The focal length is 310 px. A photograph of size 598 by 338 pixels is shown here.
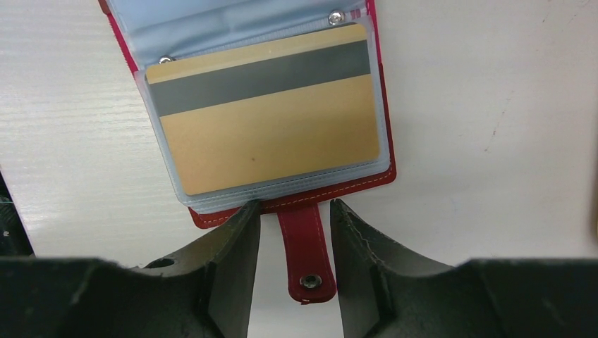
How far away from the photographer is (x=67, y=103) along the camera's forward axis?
0.426 feet

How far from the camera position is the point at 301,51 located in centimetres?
11.5

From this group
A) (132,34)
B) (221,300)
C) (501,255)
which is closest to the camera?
(221,300)

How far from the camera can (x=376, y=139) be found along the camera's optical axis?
0.13 metres

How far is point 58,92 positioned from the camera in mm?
128

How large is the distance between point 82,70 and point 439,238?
19.2cm

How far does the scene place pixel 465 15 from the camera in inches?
5.09

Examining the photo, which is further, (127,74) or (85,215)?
(85,215)

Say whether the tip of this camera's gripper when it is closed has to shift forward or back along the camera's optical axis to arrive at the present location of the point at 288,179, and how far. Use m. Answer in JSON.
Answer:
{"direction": "back", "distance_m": 0.019}

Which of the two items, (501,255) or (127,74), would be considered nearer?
(127,74)

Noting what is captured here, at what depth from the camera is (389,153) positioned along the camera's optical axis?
0.15 metres

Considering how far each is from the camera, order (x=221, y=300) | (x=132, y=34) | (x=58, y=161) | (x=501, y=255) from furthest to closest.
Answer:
(x=501, y=255) > (x=58, y=161) > (x=132, y=34) > (x=221, y=300)

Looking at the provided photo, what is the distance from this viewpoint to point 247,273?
4.09 inches

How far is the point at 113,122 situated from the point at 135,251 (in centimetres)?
6.8

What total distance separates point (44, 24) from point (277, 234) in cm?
13.4

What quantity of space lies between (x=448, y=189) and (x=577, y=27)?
3.53 inches

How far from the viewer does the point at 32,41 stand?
0.12 m

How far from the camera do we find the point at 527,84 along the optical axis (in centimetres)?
14.2

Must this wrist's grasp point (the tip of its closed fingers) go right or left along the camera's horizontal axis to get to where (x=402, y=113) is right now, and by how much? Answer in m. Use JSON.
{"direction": "right", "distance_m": 0.051}

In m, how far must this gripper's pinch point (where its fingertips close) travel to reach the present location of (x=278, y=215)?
0.01

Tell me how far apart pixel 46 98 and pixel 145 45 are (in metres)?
0.05

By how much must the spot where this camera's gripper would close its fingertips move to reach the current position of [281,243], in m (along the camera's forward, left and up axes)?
(0.013, 0.007, -0.022)

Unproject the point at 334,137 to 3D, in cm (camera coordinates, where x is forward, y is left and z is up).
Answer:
(12.6, -1.5, 1.3)

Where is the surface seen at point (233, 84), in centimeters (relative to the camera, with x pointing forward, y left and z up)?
(11.7, 2.5, 3.3)

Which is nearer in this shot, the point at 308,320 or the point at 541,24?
the point at 541,24

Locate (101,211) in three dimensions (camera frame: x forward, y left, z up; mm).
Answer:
(149, 97, -20)

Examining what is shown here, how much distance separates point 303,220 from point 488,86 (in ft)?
0.35
